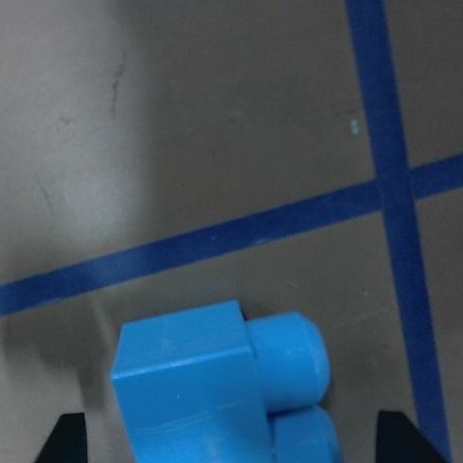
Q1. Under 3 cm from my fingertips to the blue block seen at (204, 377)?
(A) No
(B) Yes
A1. A

